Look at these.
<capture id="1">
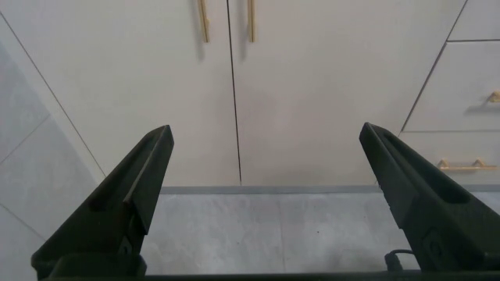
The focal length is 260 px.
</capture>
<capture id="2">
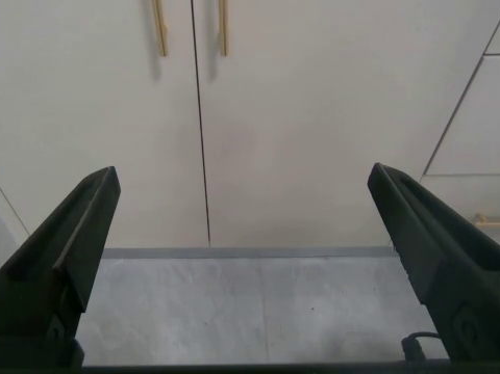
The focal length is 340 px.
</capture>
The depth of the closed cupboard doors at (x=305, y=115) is 0.547 m.
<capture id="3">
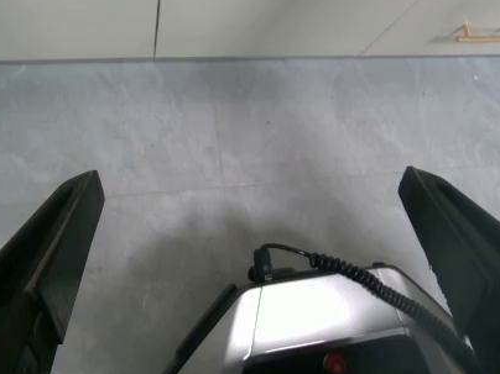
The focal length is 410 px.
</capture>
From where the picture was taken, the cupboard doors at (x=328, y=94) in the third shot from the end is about 0.547 m away.
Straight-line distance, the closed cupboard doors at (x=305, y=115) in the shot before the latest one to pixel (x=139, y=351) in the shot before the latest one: 0.589 m.
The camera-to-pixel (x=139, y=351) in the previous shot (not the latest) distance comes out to 0.698 m.
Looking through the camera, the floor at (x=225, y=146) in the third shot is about 0.831 m away.
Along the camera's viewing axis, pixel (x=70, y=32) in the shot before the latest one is 0.433 m out.
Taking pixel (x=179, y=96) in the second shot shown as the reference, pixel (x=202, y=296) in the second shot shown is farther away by 0.290 m.
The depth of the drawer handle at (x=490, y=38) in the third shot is 0.799 m.
